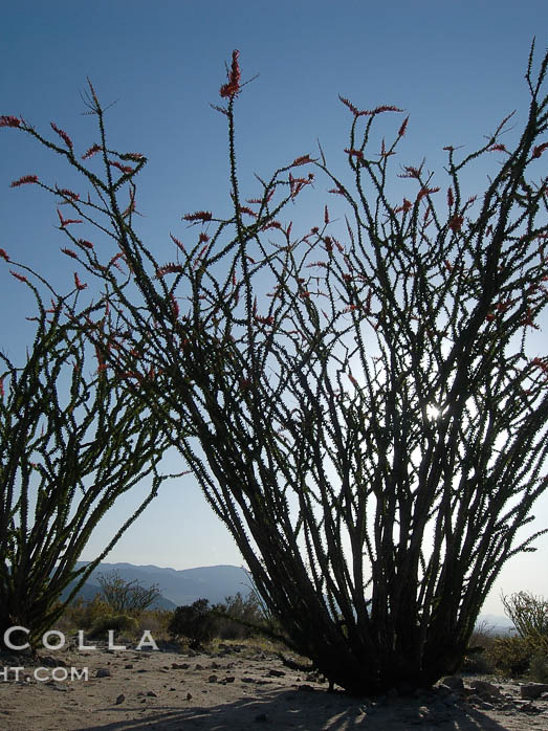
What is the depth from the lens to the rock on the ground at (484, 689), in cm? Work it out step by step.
Edge pixels: (468, 682), (501, 698)
Physical size across the line of sight ≈ 22.5 cm
Size in the image = √((501 − 468)² + (698 − 682)²) = 37 px
Focal length ≈ 640 px
Distance from the camera = focal length × physical size / size in the image = 640 × 22.5 / 37 = 389.2 cm
